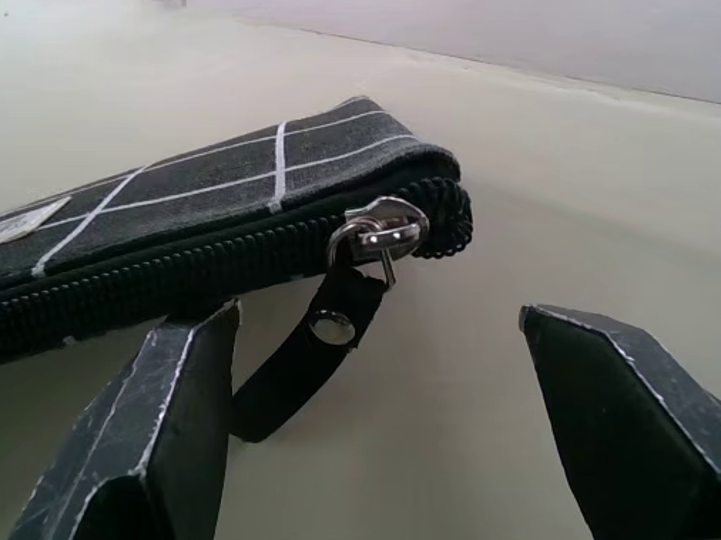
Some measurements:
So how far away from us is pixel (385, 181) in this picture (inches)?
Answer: 3.9 in
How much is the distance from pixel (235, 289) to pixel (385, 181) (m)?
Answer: 0.032 m
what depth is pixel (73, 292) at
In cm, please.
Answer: 9.4 cm
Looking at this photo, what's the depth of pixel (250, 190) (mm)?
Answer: 110 mm
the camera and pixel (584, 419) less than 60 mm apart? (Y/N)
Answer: N
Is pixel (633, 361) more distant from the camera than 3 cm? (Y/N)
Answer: Y
